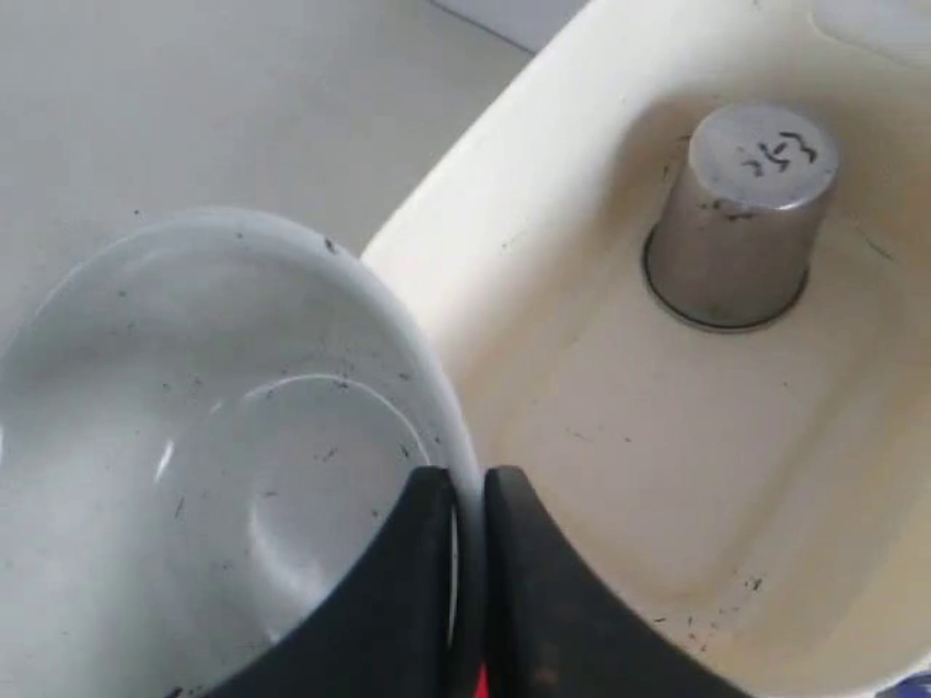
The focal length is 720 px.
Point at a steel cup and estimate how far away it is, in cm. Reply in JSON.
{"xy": [742, 211], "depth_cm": 28.2}
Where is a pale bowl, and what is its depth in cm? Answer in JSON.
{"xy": [202, 436], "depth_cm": 16.1}
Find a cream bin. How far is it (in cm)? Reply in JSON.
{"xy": [611, 422], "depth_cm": 32.5}
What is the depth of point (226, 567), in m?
0.16
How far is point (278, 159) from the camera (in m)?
0.42
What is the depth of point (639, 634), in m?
0.07
